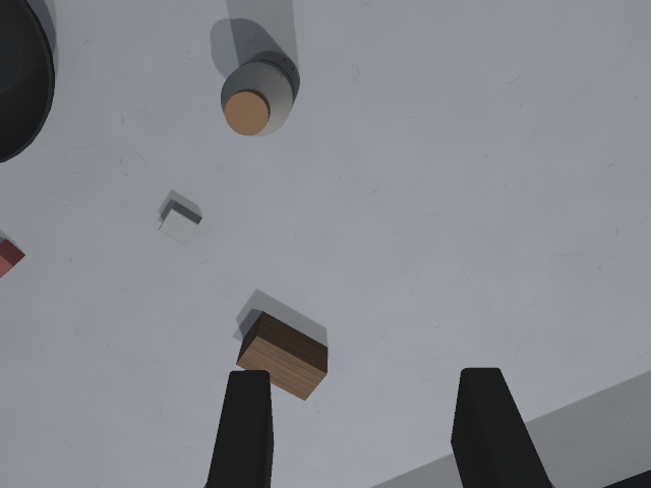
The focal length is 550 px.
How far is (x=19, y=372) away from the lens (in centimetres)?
66.3

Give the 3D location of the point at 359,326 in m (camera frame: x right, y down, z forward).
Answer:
(0.039, 0.094, 0.622)

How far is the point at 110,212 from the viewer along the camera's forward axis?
22.46 inches

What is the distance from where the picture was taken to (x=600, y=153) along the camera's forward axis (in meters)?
0.53

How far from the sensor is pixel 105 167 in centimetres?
54.9

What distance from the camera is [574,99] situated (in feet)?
1.67

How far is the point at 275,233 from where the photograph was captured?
1.887 feet

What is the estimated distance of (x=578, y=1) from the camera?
474mm

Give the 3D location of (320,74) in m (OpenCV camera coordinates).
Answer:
(-0.004, -0.156, 0.506)

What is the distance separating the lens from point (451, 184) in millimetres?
547

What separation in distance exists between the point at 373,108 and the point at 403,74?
4.0 cm

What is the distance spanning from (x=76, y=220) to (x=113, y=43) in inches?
7.38

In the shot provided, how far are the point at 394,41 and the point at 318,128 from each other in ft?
0.34

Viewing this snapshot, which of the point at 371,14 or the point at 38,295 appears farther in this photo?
the point at 38,295

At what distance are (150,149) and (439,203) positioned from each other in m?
0.29

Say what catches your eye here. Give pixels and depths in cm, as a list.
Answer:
- block (180, 224): 55.2 cm
- bottle (260, 94): 38.1 cm

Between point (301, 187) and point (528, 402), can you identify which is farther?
point (528, 402)

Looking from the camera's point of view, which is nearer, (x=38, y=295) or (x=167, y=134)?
(x=167, y=134)
